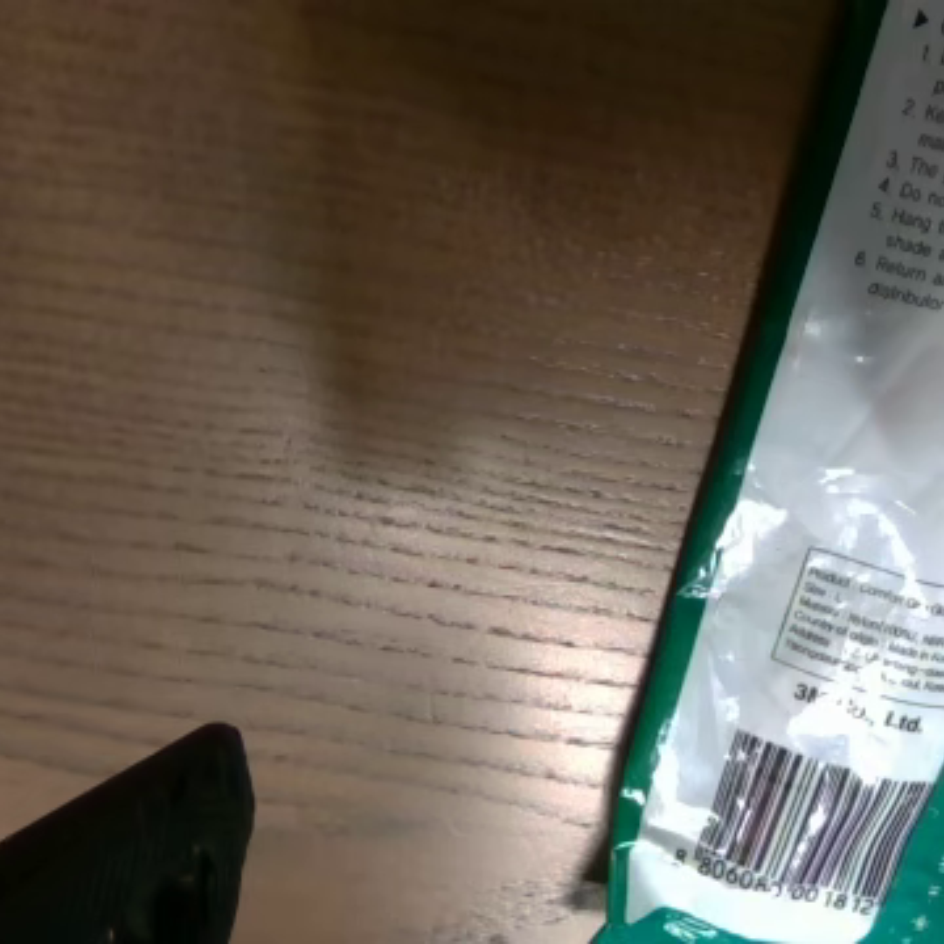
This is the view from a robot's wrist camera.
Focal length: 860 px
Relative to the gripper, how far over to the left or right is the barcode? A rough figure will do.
Around 4 centimetres to the right.
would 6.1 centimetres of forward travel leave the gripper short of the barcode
No
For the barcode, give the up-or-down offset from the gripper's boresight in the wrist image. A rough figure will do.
Around 5 centimetres down, I think.
